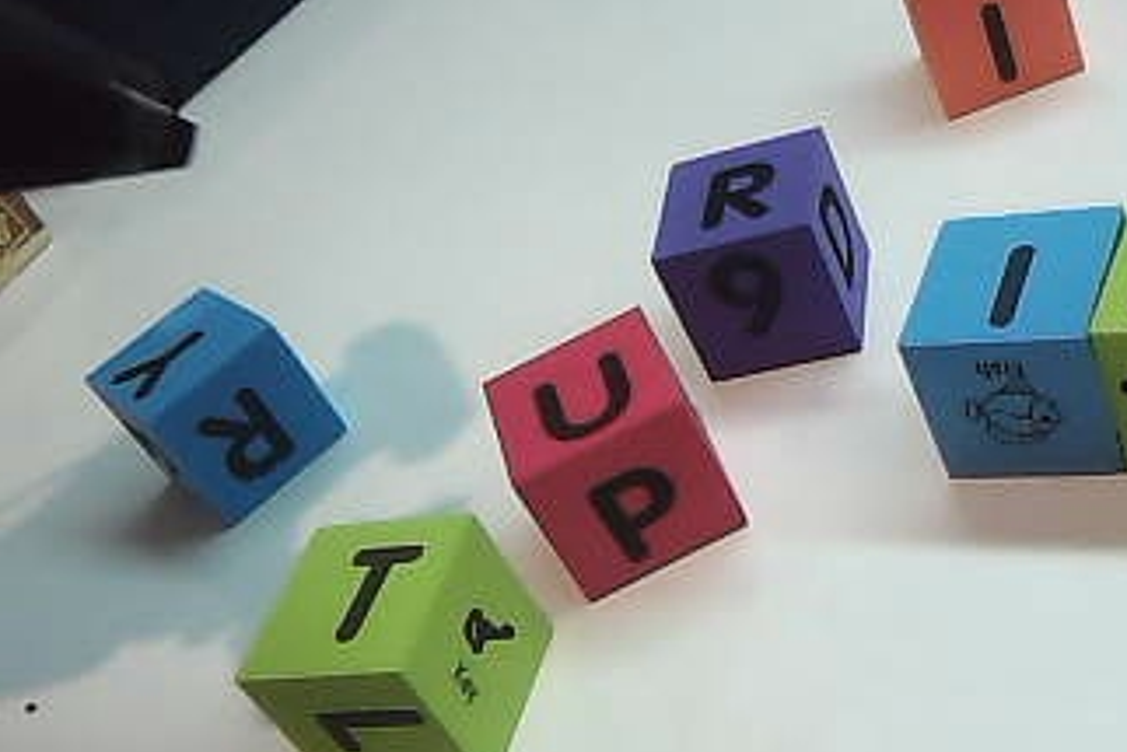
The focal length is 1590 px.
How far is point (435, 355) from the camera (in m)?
0.571
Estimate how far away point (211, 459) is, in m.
0.527
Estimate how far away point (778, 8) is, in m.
0.672
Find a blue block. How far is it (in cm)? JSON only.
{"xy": [995, 344], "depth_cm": 39.5}
